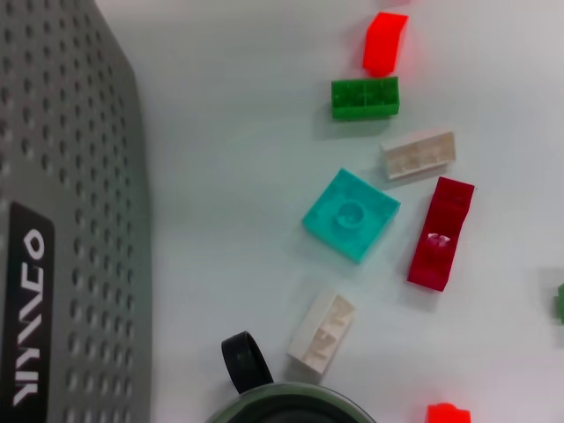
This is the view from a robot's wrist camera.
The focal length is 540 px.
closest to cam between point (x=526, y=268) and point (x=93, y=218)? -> Point (x=93, y=218).
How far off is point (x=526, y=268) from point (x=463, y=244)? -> 1.0 in.
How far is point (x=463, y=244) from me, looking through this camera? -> 9.1 in.
